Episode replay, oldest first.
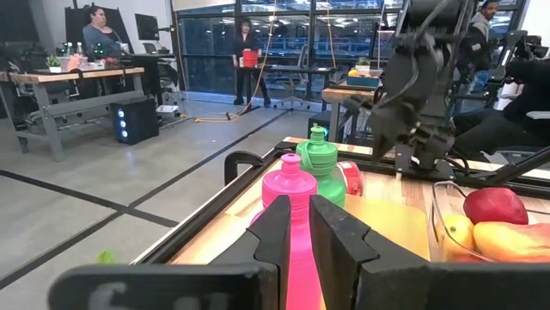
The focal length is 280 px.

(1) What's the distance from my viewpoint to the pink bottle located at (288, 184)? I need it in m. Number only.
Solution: 0.22
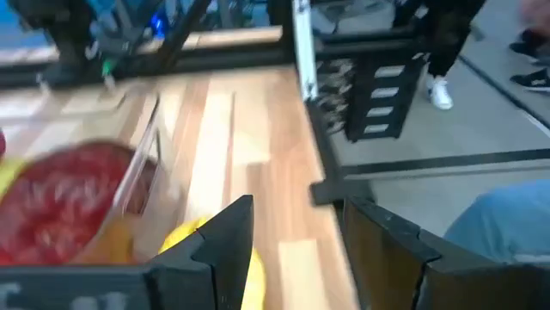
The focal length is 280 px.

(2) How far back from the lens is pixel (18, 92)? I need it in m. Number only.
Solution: 0.46
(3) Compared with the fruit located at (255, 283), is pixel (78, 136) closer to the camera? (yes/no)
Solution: No
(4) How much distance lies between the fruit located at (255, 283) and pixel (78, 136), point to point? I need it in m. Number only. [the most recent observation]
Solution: 0.33
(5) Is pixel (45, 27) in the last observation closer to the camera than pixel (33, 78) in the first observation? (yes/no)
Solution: Yes
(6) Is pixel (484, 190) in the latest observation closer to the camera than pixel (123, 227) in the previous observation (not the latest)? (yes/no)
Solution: Yes
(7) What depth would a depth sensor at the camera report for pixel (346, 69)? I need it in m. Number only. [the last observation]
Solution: 0.48
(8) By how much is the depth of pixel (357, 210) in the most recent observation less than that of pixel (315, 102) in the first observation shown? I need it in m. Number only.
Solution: 4.68
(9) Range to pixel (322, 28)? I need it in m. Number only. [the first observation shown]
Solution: 4.41
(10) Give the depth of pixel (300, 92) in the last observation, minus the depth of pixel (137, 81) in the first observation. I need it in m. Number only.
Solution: -3.15
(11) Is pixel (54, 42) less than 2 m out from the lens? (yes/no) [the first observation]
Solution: No
